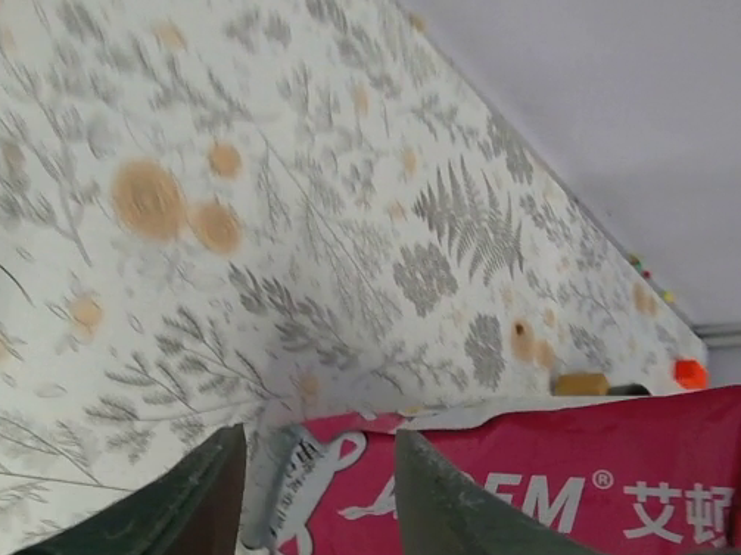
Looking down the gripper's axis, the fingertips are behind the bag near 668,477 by 0.03 m.
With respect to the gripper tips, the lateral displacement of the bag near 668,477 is 0.13 m right.
